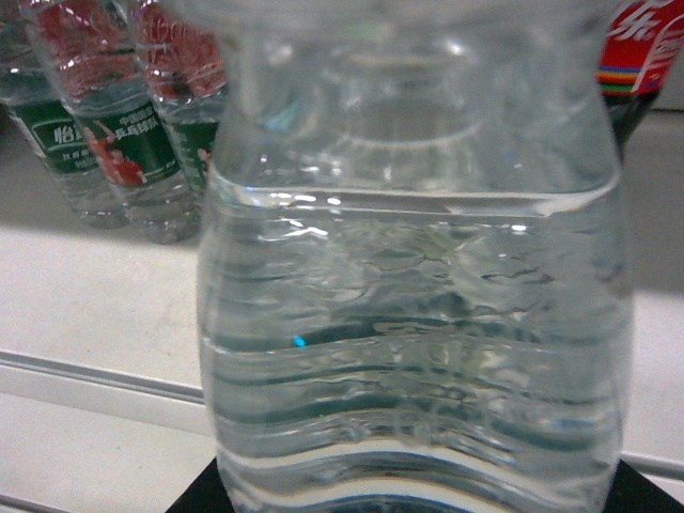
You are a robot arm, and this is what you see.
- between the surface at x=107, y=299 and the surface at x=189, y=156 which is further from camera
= surface at x=107, y=299
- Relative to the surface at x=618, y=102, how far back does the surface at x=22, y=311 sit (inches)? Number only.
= 2.4
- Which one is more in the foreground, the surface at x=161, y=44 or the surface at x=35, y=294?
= surface at x=161, y=44
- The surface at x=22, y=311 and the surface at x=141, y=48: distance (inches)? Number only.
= 8.3
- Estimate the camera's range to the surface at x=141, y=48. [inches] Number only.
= 9.3
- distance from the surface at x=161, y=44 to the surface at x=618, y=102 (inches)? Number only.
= 10.3
